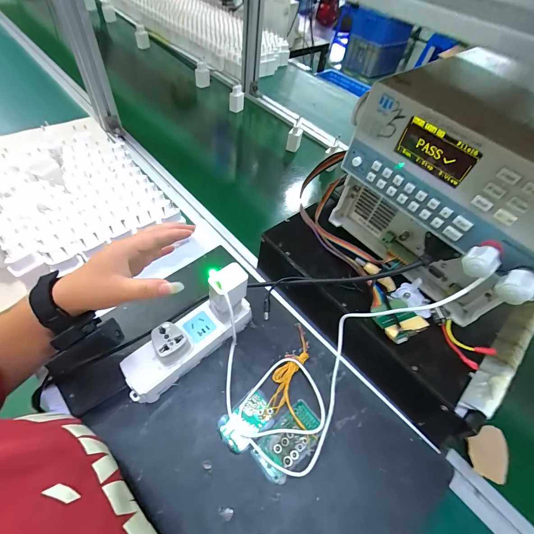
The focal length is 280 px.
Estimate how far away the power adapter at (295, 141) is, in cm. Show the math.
Edges: (297, 126), (291, 152)
Physical size ≈ 6.6 cm
Size in the image = √((297 − 291)² + (152 − 126)²) = 27 px
Depth = focal length × physical size ÷ size in the image = 280 × 6.6 ÷ 27 = 68.4 cm
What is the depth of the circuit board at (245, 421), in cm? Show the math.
Edges: (221, 439), (268, 404)
Physical size ≈ 6.9 cm
Size in the image = √((268 − 221)² + (439 − 404)²) = 59 px
Depth = focal length × physical size ÷ size in the image = 280 × 6.9 ÷ 59 = 32.7 cm
